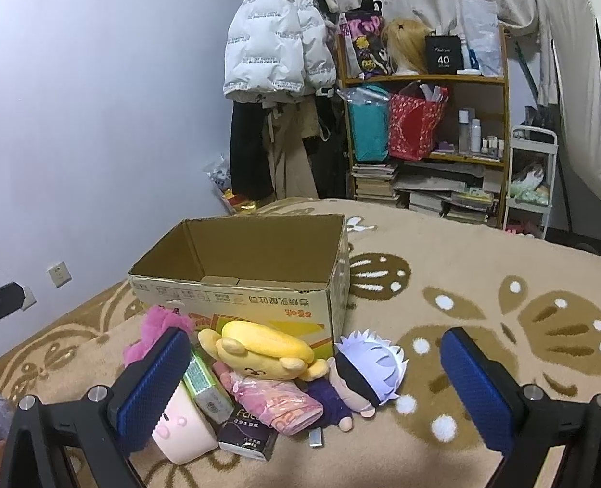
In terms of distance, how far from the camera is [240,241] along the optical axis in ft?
1.376

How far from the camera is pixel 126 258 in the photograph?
3.870 ft

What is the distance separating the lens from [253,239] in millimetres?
412

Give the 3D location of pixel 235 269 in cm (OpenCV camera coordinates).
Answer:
(-10.0, 3.8, 45.1)

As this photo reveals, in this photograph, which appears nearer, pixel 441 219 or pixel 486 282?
pixel 486 282

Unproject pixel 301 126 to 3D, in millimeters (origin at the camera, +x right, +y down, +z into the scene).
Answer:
(0, -526, 1261)

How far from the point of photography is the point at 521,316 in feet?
0.961

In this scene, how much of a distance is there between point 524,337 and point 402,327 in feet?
0.514

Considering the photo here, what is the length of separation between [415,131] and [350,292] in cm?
84.7

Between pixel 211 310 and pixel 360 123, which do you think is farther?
pixel 360 123

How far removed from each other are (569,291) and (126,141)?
1.460m

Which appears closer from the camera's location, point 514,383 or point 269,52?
point 514,383

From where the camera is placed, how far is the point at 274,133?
1.235 metres

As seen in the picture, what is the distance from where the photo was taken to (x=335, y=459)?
0.206 metres

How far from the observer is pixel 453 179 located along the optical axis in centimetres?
111.3

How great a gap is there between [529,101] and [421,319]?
1228mm

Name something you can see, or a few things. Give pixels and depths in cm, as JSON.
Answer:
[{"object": "shelf", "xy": [467, 160], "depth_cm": 97.5}, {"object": "pink packet", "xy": [278, 401], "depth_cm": 22.4}, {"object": "green pack", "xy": [209, 389], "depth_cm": 23.4}, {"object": "yellow plush", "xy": [264, 348], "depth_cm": 23.4}, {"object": "white-haired doll", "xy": [370, 370], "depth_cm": 23.8}, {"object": "blanket", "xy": [557, 334], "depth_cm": 24.8}]

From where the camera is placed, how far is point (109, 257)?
111.6 centimetres
